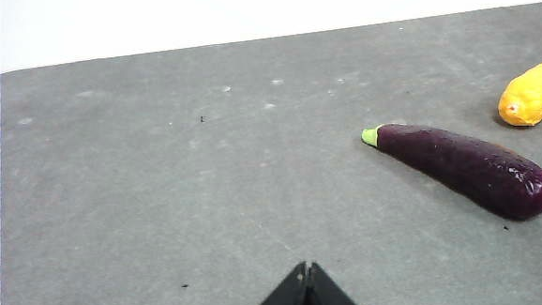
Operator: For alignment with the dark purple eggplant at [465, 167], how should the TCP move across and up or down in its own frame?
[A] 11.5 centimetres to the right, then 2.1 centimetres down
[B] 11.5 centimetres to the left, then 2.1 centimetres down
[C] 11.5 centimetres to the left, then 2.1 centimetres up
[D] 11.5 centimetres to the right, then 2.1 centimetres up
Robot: [A]
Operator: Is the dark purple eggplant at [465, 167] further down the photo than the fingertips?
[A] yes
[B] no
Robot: [B]
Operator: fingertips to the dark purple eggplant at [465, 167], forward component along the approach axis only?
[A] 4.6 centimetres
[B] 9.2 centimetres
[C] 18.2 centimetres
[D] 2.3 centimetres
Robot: [C]
